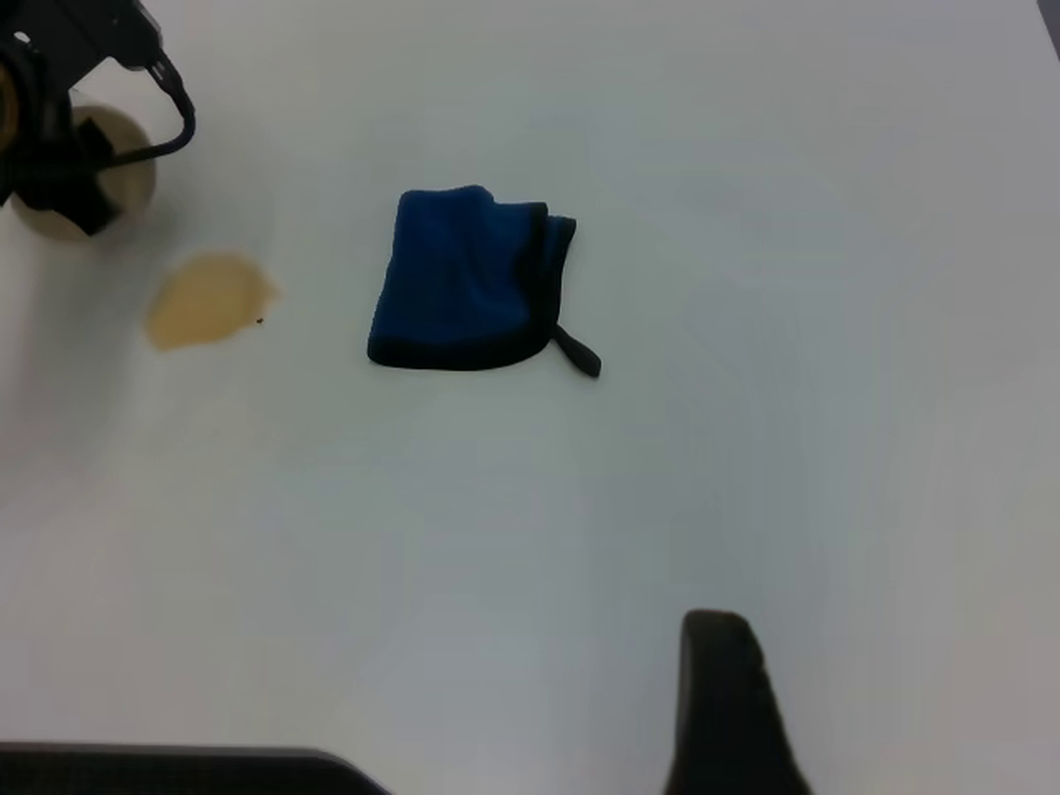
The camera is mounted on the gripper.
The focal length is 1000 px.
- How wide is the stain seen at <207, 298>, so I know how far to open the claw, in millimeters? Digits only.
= 76
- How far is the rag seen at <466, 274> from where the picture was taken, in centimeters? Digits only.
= 59.0
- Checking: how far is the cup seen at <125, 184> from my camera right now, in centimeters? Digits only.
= 59.8
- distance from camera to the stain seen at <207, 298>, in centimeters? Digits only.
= 60.2
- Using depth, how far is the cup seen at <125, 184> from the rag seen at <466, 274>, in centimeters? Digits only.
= 20.8
